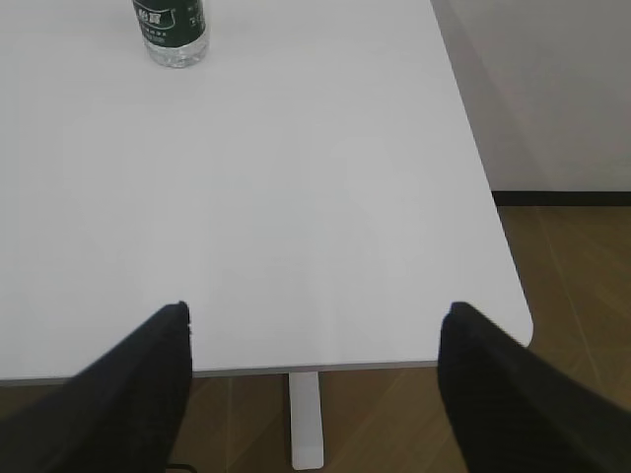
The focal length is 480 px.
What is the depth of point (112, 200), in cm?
37.0
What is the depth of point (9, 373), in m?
0.299
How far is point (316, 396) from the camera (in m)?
0.965
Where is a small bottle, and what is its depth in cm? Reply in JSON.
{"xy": [172, 24], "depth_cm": 41.0}
